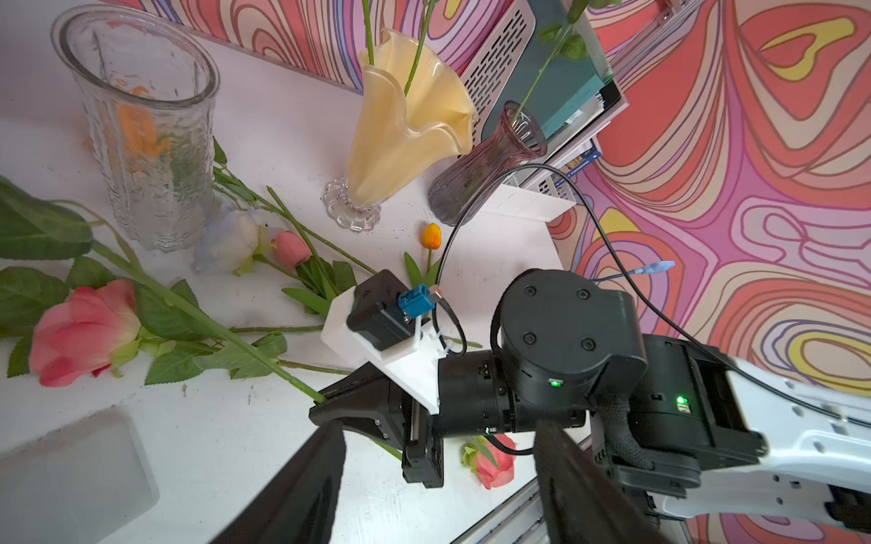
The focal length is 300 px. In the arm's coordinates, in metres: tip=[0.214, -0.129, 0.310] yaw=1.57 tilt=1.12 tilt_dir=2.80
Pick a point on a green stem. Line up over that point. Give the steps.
Green stem: pixel (140, 278)
Going straight down, the gripper lands at: (267, 456)
Gap right in the picture ≈ -0.143 m
Gap up in the picture ≈ 0.127 m
Picture right, in the arm's axes = (cos(yaw), sin(yaw)) = (cos(1.57), sin(1.57)) = (0.001, 1.000)
Picture up, in the arm's axes = (-sin(yaw), cos(yaw)) = (-1.000, 0.001)
Move = gap right × picture right + gap up × picture up = -0.143 × (0.001, 1.000) + 0.127 × (-1.000, 0.001) = (-0.127, -0.143) m
New position = tip + move = (0.214, -0.129) + (-0.127, -0.143) = (0.087, -0.272) m
Length of the move = √((-0.127)² + (-0.143)²) = 0.191 m
Lined up to begin with (within 0.02 m)? 0.191 ≥ 0.02, so no
